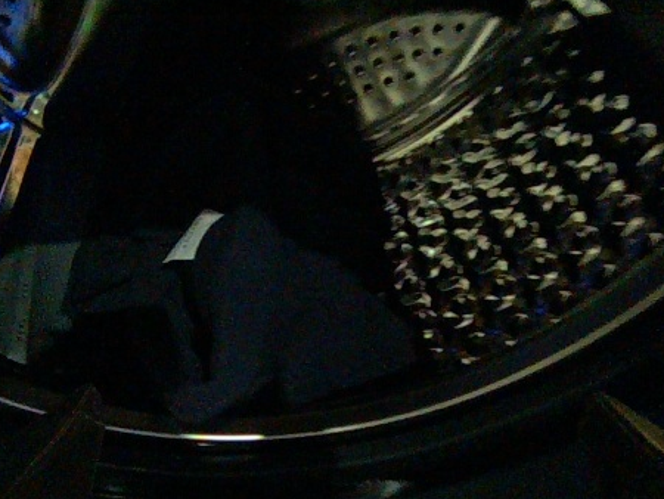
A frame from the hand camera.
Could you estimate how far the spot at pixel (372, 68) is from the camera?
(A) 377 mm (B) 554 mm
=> B
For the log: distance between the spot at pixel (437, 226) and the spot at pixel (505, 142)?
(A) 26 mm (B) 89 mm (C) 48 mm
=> B
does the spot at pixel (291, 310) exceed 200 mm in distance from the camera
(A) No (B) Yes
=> B
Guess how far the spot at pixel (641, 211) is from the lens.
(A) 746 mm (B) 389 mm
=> B
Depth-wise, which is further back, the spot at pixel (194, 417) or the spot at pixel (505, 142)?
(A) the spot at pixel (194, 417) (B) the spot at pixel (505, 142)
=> B
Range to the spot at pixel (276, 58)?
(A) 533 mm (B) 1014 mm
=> A
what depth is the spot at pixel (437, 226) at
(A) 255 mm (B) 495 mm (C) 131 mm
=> B
